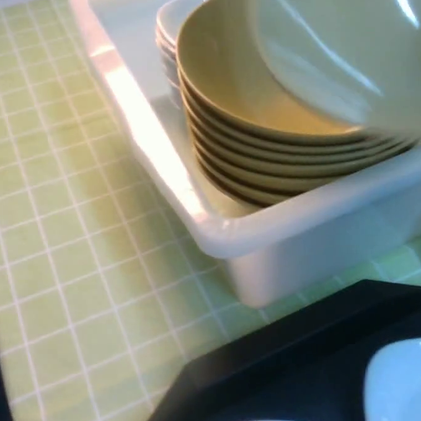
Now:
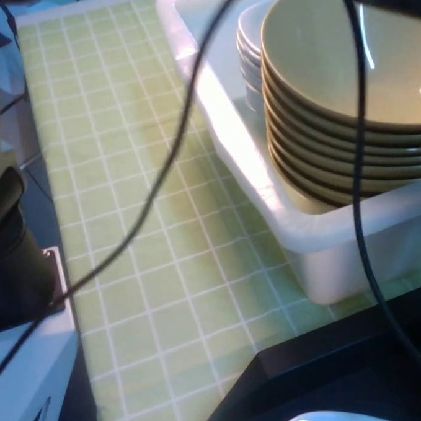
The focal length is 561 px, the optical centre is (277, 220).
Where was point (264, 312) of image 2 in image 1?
[195, 319]
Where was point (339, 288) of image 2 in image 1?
[270, 290]
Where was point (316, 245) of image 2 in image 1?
[240, 249]
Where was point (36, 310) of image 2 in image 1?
out of view
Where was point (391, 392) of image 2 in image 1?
[325, 393]
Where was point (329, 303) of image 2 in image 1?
[261, 305]
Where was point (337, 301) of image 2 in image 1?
[269, 303]
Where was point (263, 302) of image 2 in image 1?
[194, 308]
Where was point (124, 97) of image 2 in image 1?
[43, 97]
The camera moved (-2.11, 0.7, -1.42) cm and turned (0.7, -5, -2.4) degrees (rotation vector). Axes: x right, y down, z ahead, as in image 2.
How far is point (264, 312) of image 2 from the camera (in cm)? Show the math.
In image 1: (195, 319)
Lens distortion: small
Without the rotation = (195, 319) rotated by (-0.7, 5, 2.4) degrees = (240, 323)
Disparity in x = 240 - 264 = -24 px
Pixels from centre = 240 - 277 = -37 px
Depth = (focal length * move right - pixels from centre * move ahead) / disparity = (561 * (-2.11) - (-37) * (-1.42)) / (-24) = (-1183.71 - 52.54) / (-24) = -1236.25 / (-24) = 51.5 cm
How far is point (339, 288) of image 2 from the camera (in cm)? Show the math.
In image 1: (270, 290)
Lens distortion: small
Without the rotation = (270, 290) rotated by (-0.7, 5, 2.4) degrees = (316, 298)
Disparity in x = 316 - 339 = -23 px
Pixels from centre = 316 - 277 = 39 px
Depth = (focal length * move right - pixels from centre * move ahead) / disparity = (561 * (-2.11) - 39 * (-1.42)) / (-23) = (-1183.71 - (-55.38)) / (-23) = -1128.33 / (-23) = 49.1 cm
